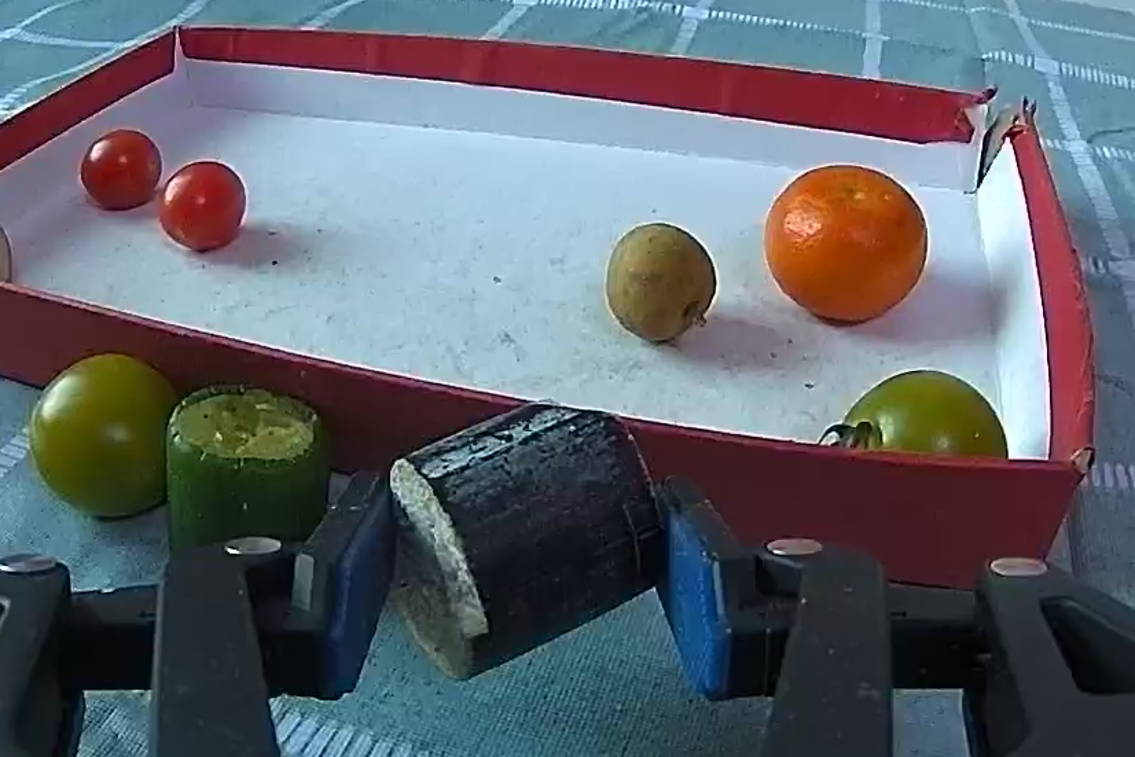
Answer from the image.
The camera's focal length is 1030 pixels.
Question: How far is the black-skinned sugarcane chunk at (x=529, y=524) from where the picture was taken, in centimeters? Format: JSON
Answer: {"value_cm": 12.4}

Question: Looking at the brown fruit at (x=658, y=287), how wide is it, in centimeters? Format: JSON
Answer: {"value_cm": 2.8}

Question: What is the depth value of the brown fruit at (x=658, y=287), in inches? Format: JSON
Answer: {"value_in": 9.9}

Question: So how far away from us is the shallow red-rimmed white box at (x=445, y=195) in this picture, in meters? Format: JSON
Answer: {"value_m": 0.333}

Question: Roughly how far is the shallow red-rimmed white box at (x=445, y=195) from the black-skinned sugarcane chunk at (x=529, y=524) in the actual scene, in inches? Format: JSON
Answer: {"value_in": 8.5}

